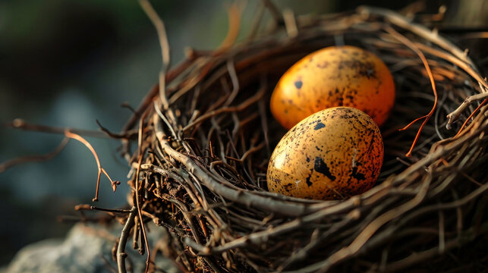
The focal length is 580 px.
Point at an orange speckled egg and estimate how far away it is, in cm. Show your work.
Position in the image: (335, 85)
Opposite edges: (272, 94), (392, 79)
Size in pixels = √((392 − 272)² + (94 − 79)²) = 121 px
Actual size ≈ 3.2 cm
Distance from the camera = focal length × actual size ÷ size in pixels = 580 × 3.2 ÷ 121 = 15.3 cm
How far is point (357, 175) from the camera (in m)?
0.132
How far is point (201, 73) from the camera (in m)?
0.170
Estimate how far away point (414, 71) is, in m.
0.167
